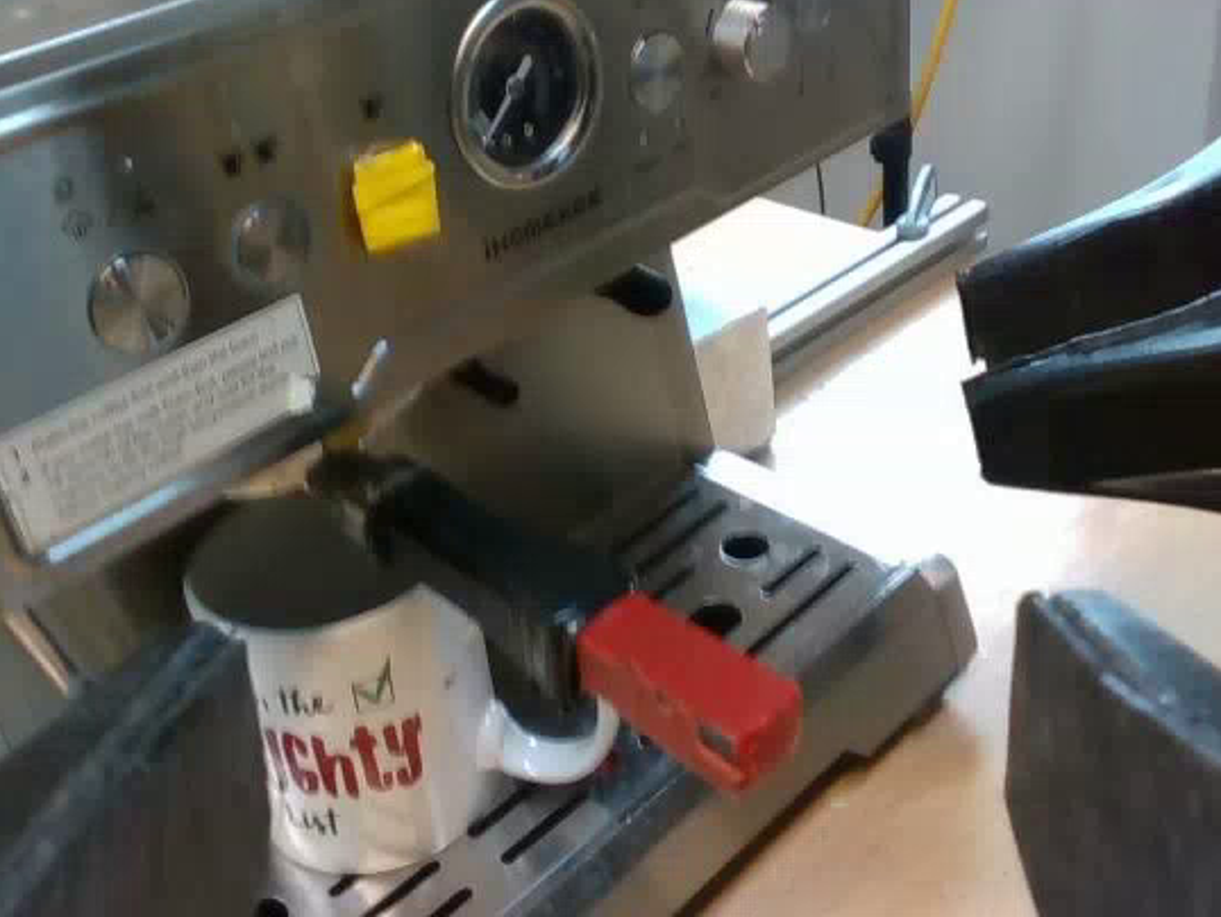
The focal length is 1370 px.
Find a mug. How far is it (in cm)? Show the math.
Location: (361, 736)
Endpoints: (184, 590), (484, 806)
Apparent span = √((484 − 184)² + (806 − 590)²) = 370 px
True span ≈ 11.3 cm
Distance = focal length × true span / apparent span = 1370 × 11.3 / 370 = 41.8 cm
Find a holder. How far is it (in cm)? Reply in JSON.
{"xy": [509, 566], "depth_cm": 30.5}
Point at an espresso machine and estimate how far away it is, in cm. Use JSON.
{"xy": [305, 123], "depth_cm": 27.7}
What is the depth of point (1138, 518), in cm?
60.6
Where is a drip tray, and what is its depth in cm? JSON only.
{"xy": [872, 611], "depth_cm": 48.9}
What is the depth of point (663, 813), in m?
0.429
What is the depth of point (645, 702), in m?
0.278
